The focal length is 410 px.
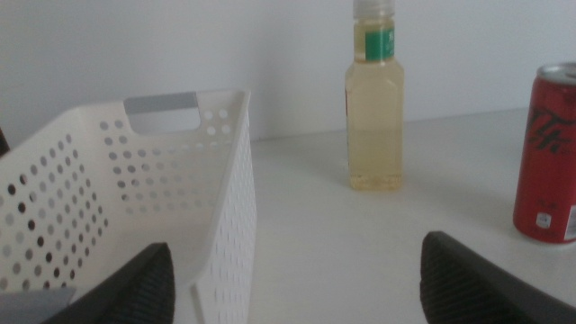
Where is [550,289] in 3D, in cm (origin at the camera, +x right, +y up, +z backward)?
(19.6, -9.6, -31.0)

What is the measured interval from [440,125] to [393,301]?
0.367 m

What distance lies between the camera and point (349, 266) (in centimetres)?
35.7

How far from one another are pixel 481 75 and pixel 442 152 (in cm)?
15.8

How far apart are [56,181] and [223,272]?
0.216 metres

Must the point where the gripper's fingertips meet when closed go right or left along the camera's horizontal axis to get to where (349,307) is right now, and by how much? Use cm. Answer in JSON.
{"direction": "right", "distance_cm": 4.1}

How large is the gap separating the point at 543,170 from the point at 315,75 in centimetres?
35.0

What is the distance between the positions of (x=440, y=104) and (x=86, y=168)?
1.615 feet

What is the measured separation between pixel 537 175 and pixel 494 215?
8.6cm

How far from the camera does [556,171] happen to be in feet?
1.025

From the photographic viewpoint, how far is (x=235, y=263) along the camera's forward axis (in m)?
0.265

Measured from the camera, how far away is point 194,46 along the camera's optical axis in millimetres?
567

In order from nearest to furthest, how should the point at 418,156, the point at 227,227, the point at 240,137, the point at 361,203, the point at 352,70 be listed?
the point at 227,227
the point at 240,137
the point at 352,70
the point at 361,203
the point at 418,156

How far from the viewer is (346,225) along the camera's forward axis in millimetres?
414

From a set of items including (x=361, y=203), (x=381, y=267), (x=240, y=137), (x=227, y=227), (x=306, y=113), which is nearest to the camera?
(x=227, y=227)

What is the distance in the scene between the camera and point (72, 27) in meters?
0.543

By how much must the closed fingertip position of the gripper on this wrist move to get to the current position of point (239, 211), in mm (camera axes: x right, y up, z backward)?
(-41, -6, -171)

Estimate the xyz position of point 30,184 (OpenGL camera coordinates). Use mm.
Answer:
(-203, -16, -317)

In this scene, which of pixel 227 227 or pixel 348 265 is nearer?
pixel 227 227

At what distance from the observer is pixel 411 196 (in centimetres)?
45.0

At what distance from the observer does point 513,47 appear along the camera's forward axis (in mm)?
585

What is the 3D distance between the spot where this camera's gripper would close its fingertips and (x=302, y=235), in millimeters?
290

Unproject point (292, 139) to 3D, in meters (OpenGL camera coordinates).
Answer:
(0.001, 0.036, -0.630)

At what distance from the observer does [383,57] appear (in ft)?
1.265

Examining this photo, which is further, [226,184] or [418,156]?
[418,156]

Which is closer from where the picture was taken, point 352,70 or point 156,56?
point 352,70

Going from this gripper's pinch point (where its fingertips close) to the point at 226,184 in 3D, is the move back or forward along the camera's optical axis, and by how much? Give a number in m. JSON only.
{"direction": "forward", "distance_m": 0.115}
